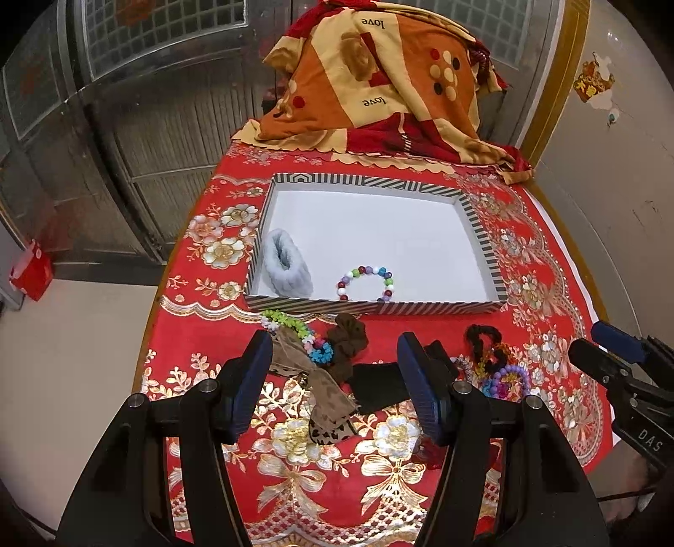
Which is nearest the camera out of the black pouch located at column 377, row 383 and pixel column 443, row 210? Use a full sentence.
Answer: Between pixel column 443, row 210 and the black pouch located at column 377, row 383, the nearer to the camera turns out to be the black pouch located at column 377, row 383.
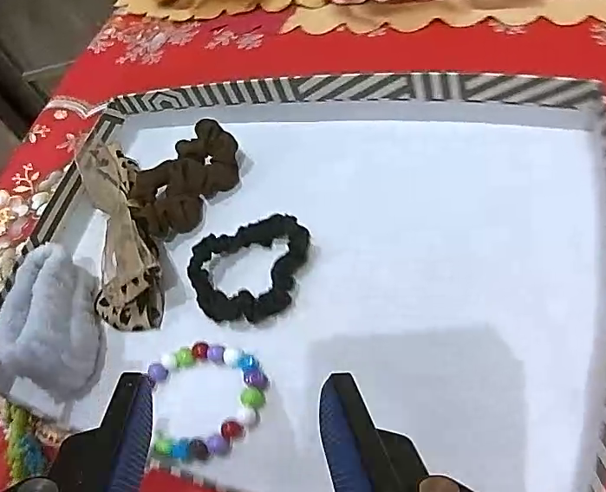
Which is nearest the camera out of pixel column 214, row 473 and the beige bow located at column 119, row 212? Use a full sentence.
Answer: Between the beige bow located at column 119, row 212 and pixel column 214, row 473, the nearer to the camera turns out to be pixel column 214, row 473.
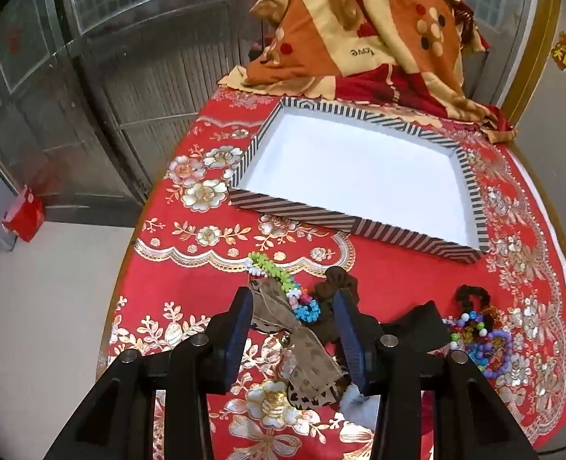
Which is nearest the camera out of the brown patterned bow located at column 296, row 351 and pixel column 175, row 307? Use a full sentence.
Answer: Between pixel column 175, row 307 and the brown patterned bow located at column 296, row 351, the nearer to the camera turns out to be the brown patterned bow located at column 296, row 351.
